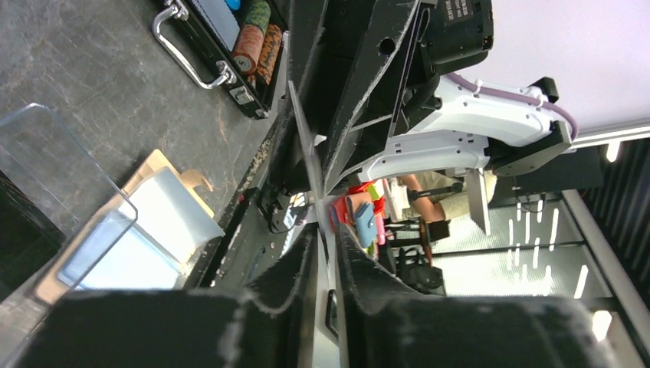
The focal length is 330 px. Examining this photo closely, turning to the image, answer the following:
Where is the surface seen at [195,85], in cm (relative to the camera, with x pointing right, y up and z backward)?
(-17.1, 12.6, -41.7)

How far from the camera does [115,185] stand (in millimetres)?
294

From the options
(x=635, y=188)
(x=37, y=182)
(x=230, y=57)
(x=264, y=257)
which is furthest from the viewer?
(x=635, y=188)

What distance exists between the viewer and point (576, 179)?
3.065ft

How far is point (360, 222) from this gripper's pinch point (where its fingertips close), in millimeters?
726

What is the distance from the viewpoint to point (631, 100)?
0.724 meters

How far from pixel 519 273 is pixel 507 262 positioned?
19.4 cm

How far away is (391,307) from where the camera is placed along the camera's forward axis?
3.3cm

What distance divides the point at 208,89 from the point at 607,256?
5.126 meters

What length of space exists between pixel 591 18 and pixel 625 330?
4.526 meters

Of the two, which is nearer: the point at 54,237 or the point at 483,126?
the point at 54,237

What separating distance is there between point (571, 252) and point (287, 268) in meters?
5.347

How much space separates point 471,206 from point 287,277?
4.093ft

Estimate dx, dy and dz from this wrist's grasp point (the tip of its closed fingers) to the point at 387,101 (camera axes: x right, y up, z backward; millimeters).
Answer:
(35, 67, -43)

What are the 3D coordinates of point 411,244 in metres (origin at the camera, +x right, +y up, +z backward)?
(0.979, -0.711, -4.034)

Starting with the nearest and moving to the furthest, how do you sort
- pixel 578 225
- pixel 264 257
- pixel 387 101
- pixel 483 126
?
pixel 387 101 → pixel 483 126 → pixel 264 257 → pixel 578 225

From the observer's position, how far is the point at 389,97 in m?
0.192

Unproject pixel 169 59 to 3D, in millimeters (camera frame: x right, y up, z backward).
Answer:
(-187, 146, -382)

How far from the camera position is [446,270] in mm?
4466

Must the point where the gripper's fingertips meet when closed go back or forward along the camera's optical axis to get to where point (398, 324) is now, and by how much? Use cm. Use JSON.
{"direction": "back", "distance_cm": 11.8}

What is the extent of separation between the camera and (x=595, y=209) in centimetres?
433.7

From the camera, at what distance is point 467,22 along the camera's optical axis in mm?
235

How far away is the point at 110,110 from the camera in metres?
0.302

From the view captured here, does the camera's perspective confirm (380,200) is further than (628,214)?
No

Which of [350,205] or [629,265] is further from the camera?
[629,265]

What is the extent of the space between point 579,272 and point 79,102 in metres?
5.276

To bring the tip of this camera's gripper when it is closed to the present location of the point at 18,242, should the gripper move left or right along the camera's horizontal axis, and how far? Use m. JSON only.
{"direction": "left", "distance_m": 0.204}
